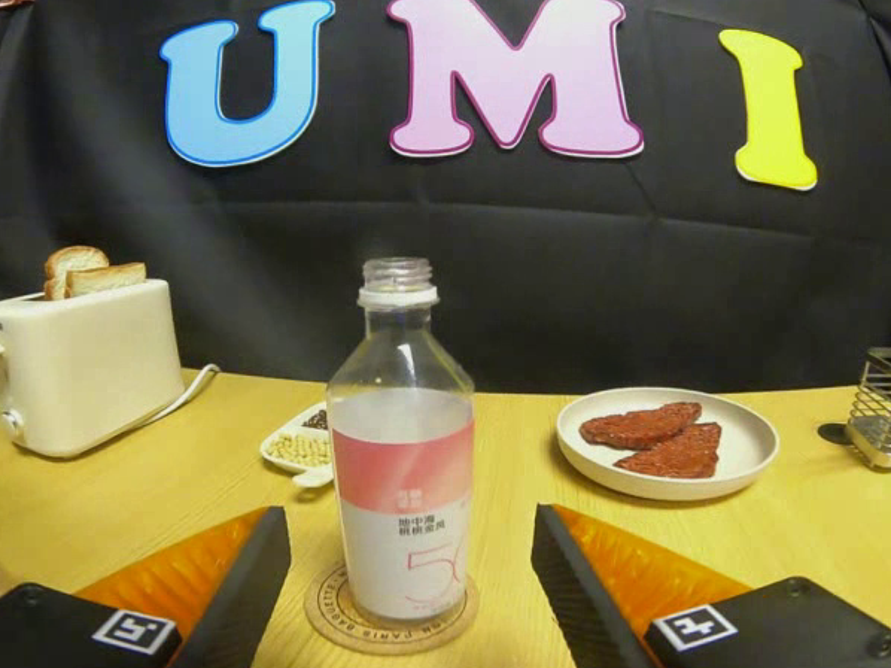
> Would a ruler show the bottle at (401, 383) as wider than 0.1 m?
No
> Please tell me the depth of the round wooden coaster at (382, 637) as seen from the camera. I need it in metres. Reply in plain English.
The depth is 0.171 m.
> The bottle at (401, 383) — depth? I need it in metres. Reply in plain English.
Looks like 0.161 m.
> Q: distance between the toaster at (84, 354) and the round wooden coaster at (382, 637)? I need it in metres. Reply in plain English.
Roughly 0.398 m in a straight line.
